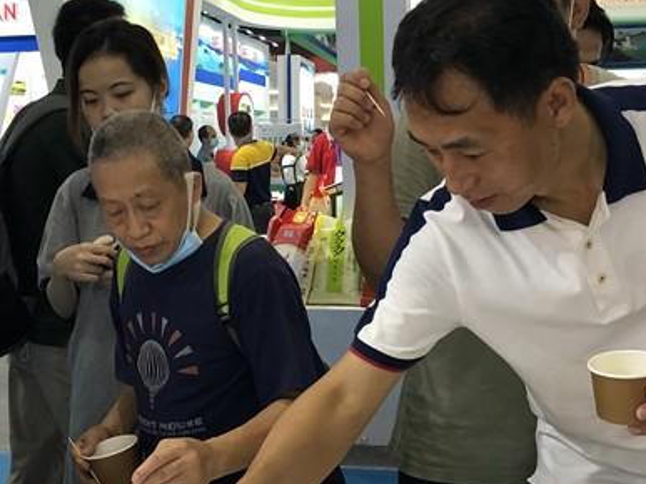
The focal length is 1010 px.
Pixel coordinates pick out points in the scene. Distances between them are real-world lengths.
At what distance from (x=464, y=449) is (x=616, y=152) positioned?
78 centimetres

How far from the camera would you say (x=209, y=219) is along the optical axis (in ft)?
6.70

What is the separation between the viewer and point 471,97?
1379 millimetres

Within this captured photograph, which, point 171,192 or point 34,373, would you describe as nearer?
point 171,192

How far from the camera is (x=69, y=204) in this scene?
2510 mm

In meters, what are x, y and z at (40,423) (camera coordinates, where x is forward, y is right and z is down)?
(2.89, -0.82, 0.53)

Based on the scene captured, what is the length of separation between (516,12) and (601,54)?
4.75 ft

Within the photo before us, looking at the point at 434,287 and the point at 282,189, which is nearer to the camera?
the point at 434,287

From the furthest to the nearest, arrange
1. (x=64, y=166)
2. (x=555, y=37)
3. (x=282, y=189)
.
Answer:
(x=282, y=189) > (x=64, y=166) > (x=555, y=37)

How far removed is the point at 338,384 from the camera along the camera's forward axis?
5.26ft

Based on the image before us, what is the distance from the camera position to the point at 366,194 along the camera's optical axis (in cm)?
205

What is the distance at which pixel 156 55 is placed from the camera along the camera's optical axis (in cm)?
255

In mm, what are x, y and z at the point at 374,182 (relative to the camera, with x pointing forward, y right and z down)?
(2034, 103, -118)

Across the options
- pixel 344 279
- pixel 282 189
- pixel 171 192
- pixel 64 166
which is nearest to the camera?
pixel 171 192

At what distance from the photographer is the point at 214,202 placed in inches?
98.5

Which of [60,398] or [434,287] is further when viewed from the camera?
[60,398]

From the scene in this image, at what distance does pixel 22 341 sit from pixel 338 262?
2228mm

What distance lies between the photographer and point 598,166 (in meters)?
1.58

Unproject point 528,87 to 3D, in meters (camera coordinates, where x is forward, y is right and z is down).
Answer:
(1.40, 0.28, -0.21)

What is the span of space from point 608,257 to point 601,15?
128 centimetres

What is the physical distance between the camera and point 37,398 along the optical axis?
2.88m

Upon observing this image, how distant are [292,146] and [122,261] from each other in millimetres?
10690

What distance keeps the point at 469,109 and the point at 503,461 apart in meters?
0.93
